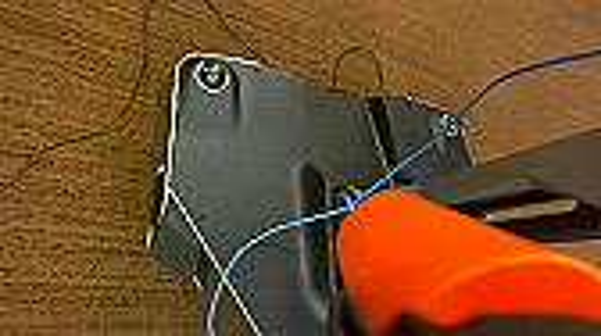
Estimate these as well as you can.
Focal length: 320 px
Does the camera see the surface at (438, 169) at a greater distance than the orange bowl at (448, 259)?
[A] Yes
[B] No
A

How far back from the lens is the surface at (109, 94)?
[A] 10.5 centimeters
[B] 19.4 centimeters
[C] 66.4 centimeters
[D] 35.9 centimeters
C

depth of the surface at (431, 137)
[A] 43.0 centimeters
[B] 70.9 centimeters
B

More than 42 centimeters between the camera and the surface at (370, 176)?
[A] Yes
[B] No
A

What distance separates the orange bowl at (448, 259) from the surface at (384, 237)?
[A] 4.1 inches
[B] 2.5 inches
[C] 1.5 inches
C

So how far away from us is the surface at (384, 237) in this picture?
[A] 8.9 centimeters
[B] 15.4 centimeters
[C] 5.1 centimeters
B

